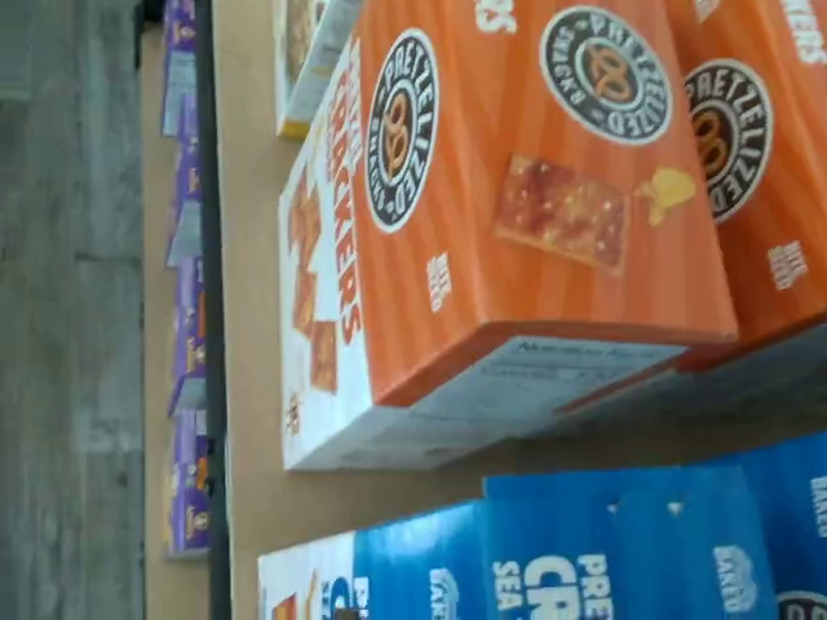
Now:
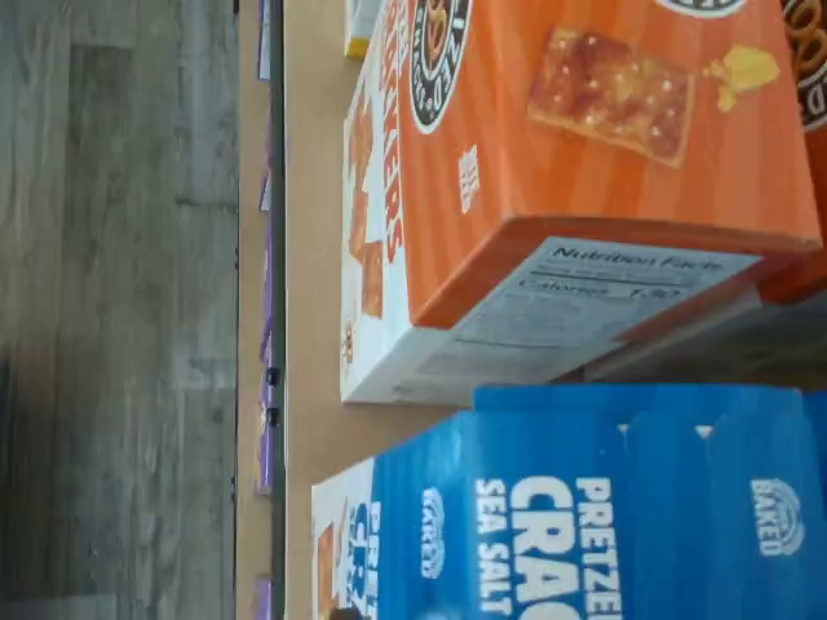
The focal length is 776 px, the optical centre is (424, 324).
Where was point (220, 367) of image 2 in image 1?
[124, 427]
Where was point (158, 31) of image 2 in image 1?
[56, 85]
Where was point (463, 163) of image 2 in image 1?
[432, 266]
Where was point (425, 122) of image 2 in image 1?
[386, 222]
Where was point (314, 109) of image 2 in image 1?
[250, 185]
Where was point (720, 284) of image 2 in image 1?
[652, 367]
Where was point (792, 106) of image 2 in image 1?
[708, 219]
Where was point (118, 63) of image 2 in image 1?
[14, 116]
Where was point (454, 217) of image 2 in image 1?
[422, 313]
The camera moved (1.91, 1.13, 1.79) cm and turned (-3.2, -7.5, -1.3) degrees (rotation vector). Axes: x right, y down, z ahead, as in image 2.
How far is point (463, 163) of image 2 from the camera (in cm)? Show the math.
In image 1: (432, 266)
Lens distortion: small
Without the rotation = (432, 266) rotated by (3.2, 7.5, 1.3) degrees = (537, 223)
Parallax in x = 537 − 463 = 74 px
Pixels from centre = 537 − 424 = 113 px
Depth = (focal length × move right − pixels from centre × move ahead) ÷ parallax = (776 × 1.91 − 113 × 1.79) ÷ 74 = (1482.16 − 202.27) ÷ 74 = 1279.89 ÷ 74 = 17.3 cm
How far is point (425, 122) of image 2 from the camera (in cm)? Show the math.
In image 1: (386, 222)
Lens distortion: small
Without the rotation = (386, 222) rotated by (3.2, 7.5, 1.3) degrees = (491, 177)
Parallax in x = 491 − 425 = 66 px
Pixels from centre = 491 − 424 = 67 px
Depth = (focal length × move right − pixels from centre × move ahead) ÷ parallax = (776 × 1.91 − 67 × 1.79) ÷ 66 = (1482.16 − 119.93) ÷ 66 = 1362.23 ÷ 66 = 20.6 cm
